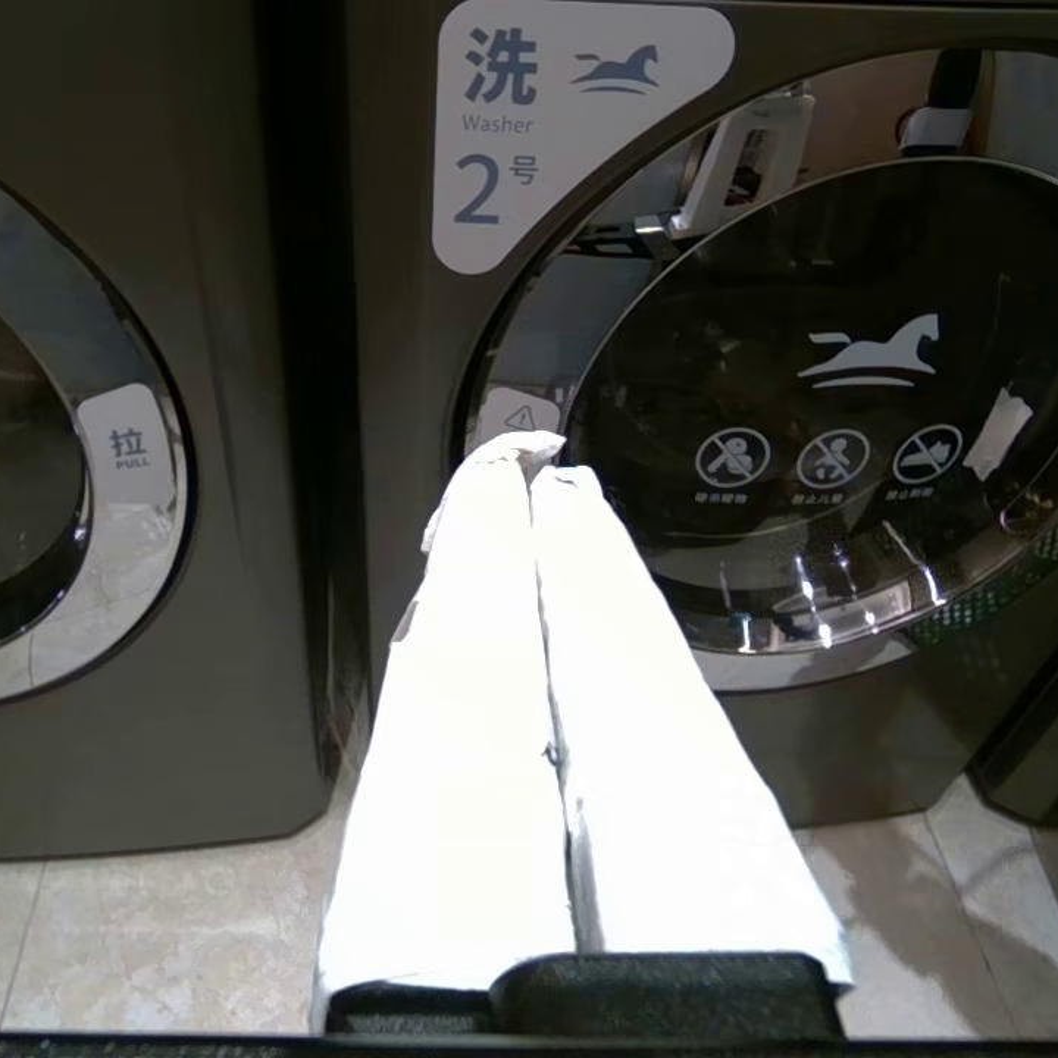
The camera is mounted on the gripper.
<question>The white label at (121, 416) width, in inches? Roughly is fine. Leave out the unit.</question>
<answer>2</answer>
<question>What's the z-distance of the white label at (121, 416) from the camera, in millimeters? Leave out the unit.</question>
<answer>655</answer>
